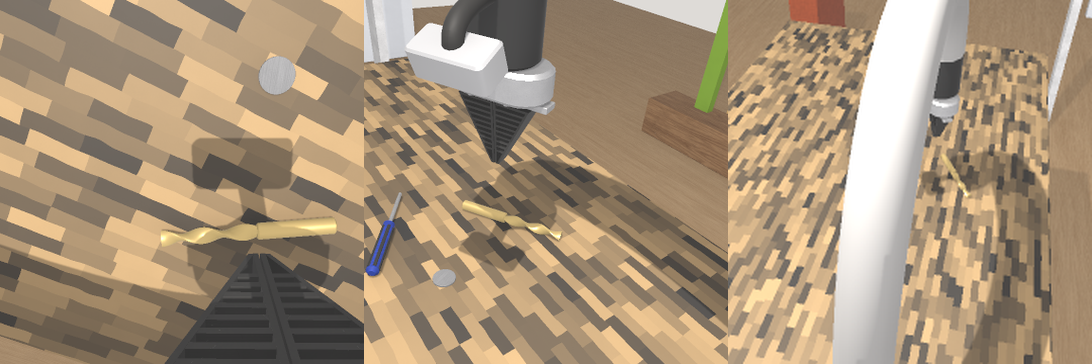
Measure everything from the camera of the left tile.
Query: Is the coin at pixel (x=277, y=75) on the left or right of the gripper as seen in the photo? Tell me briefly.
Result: Looks like right.
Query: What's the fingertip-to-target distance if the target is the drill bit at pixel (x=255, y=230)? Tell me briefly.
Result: I estimate 127 millimetres.
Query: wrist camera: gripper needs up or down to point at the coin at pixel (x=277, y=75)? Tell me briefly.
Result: That's a move up.
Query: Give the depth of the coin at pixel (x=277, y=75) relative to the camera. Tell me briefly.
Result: About 226 millimetres from the camera.
